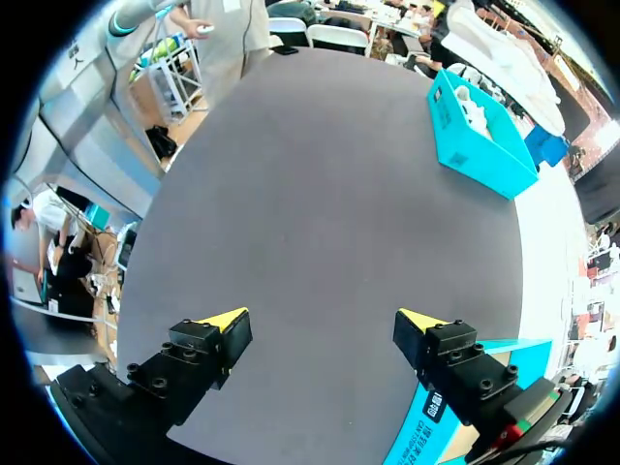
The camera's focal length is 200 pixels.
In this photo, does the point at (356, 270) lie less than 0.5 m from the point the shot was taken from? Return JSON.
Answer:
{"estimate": true}
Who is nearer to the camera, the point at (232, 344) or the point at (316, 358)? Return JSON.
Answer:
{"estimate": "point at (232, 344)"}
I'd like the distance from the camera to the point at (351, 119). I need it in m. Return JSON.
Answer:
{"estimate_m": 0.450}
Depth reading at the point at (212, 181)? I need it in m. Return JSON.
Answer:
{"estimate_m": 0.370}
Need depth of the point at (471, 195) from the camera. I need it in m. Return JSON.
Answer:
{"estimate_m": 0.410}
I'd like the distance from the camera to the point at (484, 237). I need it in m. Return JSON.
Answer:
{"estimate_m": 0.377}
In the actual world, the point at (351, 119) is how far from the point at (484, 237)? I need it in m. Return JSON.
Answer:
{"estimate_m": 0.441}
